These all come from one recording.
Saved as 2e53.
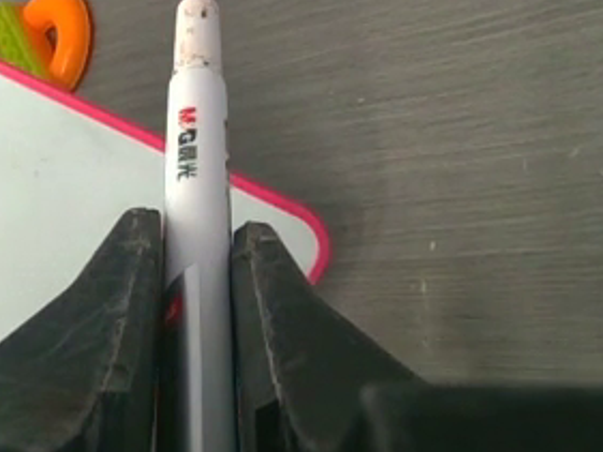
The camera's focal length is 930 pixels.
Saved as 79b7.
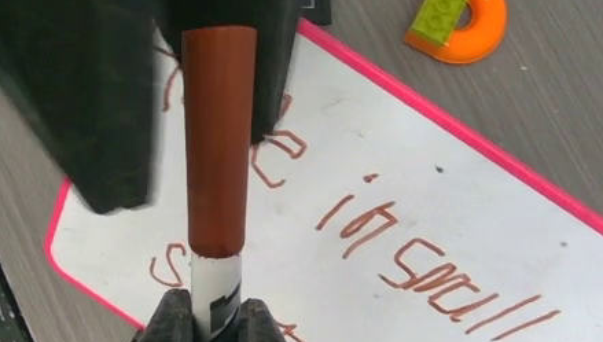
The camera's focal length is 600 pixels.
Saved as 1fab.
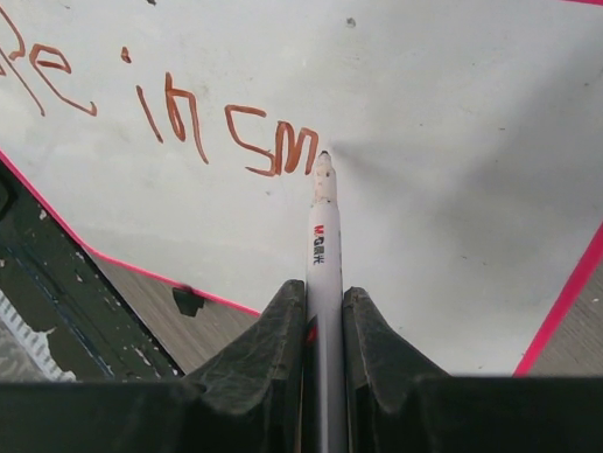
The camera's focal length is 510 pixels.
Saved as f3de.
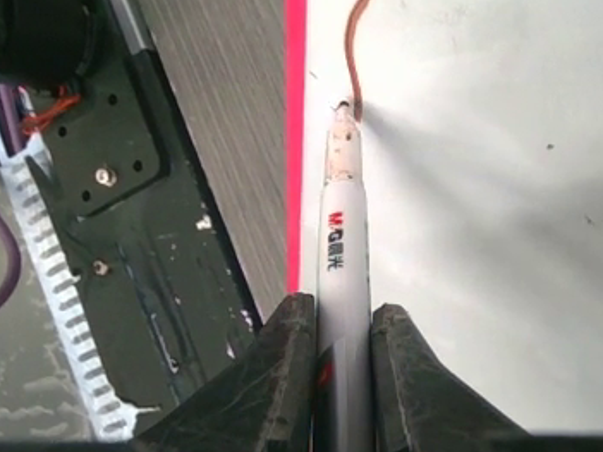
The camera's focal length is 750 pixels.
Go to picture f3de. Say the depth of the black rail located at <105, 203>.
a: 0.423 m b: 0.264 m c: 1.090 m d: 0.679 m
a
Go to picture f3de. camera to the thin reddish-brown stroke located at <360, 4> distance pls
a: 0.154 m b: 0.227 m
a
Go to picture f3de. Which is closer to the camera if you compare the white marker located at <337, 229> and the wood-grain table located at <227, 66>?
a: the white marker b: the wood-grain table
a
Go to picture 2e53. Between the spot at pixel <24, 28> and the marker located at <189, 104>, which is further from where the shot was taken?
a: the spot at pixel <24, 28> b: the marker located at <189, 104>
a
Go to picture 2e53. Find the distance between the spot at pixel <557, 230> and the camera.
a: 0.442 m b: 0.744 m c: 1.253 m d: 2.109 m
a
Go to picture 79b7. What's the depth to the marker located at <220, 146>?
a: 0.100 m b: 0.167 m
a
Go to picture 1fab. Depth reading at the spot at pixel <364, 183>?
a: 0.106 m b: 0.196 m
b
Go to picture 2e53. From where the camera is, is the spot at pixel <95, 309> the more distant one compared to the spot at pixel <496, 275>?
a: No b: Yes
a
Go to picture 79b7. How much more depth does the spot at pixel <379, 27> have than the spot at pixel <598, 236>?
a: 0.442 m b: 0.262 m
b
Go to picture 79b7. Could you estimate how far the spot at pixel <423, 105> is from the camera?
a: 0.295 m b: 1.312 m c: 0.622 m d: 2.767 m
a
